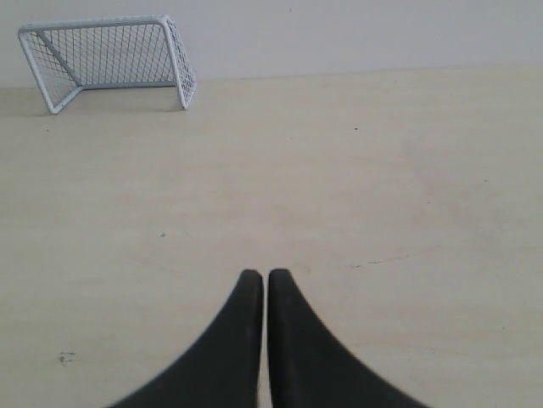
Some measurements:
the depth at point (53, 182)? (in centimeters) 47.4 centimeters
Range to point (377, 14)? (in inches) 23.2 inches
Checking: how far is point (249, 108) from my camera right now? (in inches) 22.9 inches
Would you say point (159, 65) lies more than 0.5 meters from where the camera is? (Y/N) Y
